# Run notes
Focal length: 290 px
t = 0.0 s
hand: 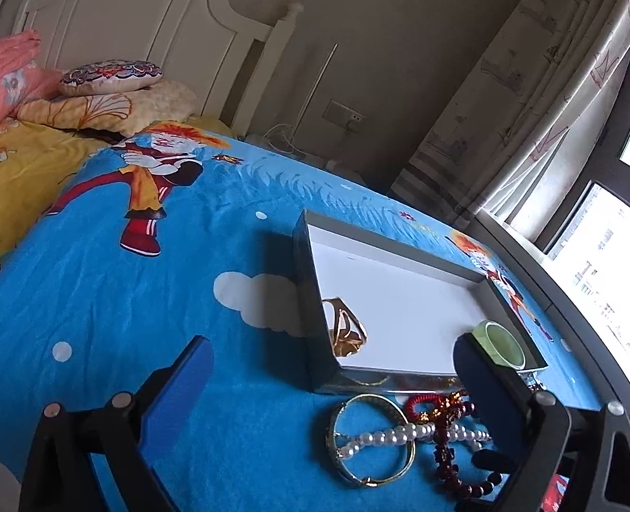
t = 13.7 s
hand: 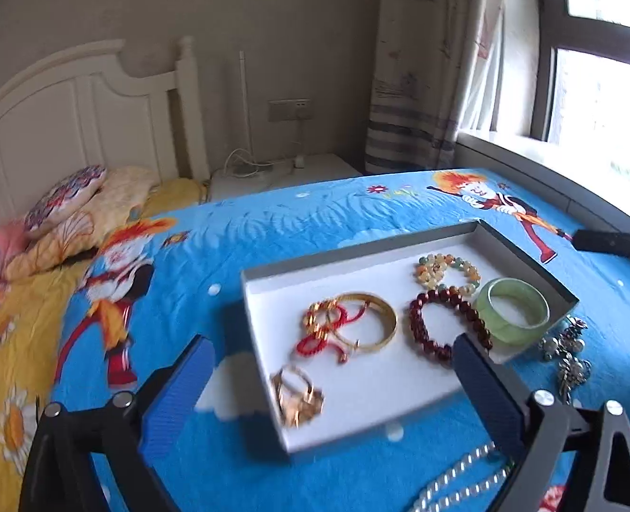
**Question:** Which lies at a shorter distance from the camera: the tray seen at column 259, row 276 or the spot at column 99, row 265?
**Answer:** The tray seen at column 259, row 276.

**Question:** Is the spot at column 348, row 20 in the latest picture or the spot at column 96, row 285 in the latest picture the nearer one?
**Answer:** The spot at column 96, row 285 in the latest picture.

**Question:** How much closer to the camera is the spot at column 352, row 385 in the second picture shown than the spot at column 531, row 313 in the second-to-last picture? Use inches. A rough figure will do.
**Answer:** 10 inches.

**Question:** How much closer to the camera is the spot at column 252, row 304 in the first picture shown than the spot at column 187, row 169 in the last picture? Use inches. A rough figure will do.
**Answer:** 34 inches.

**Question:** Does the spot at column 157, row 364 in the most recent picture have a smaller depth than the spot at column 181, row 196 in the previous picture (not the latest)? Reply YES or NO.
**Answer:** YES.

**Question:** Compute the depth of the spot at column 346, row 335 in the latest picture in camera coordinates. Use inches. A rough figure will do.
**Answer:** ~9 inches.

